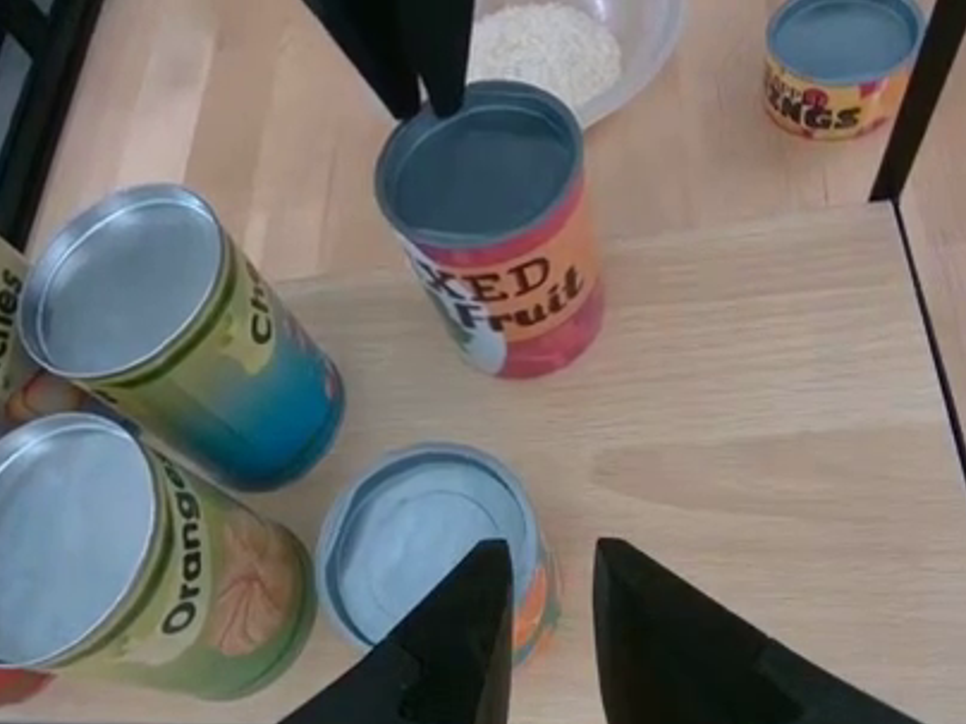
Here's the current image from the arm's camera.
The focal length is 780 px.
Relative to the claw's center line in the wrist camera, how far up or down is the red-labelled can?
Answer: 35 millimetres up
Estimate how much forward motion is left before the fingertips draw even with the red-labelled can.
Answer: 142 millimetres
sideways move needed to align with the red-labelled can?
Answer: 5 millimetres to the left
